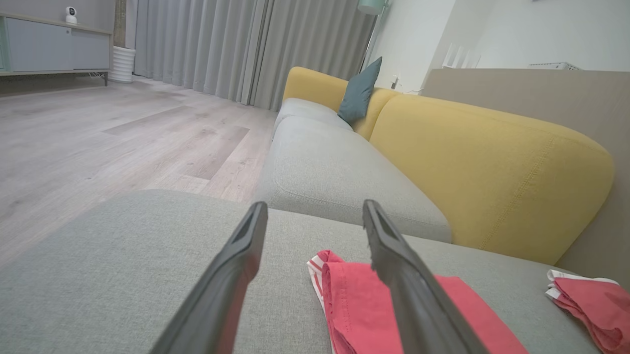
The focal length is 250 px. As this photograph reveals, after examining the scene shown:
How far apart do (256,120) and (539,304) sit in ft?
8.923

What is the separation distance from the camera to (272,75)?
11.371 ft

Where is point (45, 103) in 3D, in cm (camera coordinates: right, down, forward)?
(-177.6, -48.7, 152.2)

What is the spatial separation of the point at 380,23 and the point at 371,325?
3711 mm

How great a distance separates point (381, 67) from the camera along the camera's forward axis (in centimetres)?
269.9

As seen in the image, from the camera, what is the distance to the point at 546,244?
25.11 inches

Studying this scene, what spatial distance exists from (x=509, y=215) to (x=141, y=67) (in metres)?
4.194

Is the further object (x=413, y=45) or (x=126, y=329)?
(x=413, y=45)

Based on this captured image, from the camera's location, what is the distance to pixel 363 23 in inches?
131.53

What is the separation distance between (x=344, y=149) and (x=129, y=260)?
2.777ft

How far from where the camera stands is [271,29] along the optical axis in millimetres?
3261

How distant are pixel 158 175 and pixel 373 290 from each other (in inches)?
46.70

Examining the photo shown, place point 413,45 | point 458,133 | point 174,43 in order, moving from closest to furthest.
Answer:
point 458,133, point 413,45, point 174,43

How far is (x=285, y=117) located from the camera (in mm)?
1652

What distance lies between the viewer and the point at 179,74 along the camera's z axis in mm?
3338

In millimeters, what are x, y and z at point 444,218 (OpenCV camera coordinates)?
(392, 125, 733)

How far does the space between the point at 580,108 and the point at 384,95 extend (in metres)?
1.088

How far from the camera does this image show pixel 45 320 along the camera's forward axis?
18.0 centimetres

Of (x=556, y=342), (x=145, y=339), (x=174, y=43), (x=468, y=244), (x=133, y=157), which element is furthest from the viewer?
(x=174, y=43)

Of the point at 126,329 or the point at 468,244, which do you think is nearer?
the point at 126,329

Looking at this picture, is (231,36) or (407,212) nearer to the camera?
(407,212)

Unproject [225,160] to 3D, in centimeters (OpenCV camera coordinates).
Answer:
(-55.0, -10.2, 150.5)

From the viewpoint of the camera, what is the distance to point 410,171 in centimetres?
105.5
